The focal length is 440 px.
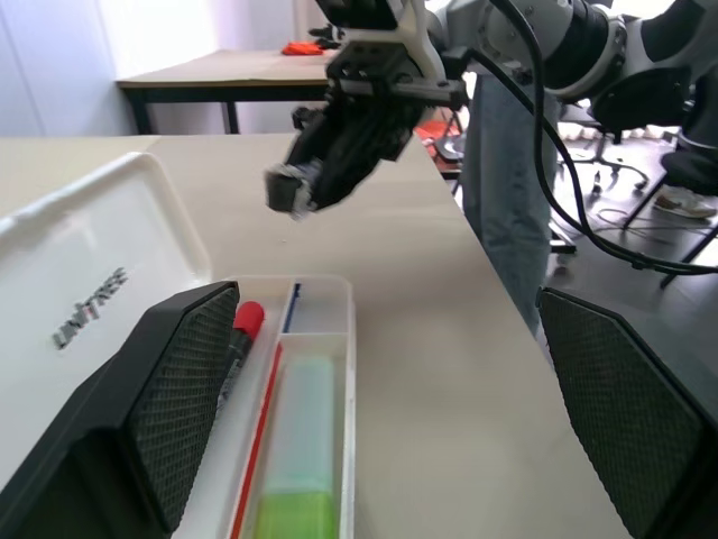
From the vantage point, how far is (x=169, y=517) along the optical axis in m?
0.067

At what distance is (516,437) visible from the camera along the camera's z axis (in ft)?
0.595

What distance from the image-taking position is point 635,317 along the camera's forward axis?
0.244 feet

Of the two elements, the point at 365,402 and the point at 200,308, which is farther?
the point at 365,402

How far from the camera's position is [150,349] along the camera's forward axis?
2.65 inches

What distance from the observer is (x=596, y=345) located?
7.9 centimetres

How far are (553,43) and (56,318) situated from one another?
12.34 inches

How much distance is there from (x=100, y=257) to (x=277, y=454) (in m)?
0.111

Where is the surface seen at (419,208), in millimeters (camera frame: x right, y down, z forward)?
(58, -61, 421)

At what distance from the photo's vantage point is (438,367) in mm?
220

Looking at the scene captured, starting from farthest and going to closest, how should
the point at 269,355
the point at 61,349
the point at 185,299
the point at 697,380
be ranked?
1. the point at 269,355
2. the point at 61,349
3. the point at 185,299
4. the point at 697,380

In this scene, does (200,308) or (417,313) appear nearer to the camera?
(200,308)

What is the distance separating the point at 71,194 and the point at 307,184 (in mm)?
102

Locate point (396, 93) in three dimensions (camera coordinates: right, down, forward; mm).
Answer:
(21, -94, 232)

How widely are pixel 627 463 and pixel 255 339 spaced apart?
0.193 meters

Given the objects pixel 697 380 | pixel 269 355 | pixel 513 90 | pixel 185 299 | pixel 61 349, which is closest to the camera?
pixel 697 380

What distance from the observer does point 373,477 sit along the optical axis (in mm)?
165

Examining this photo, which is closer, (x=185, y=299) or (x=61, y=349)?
(x=185, y=299)

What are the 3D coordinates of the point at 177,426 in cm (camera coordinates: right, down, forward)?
(-2.8, 2.4, 6.9)

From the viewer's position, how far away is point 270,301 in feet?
0.900

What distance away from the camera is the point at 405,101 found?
0.235 m

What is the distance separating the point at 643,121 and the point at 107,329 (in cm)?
35.1
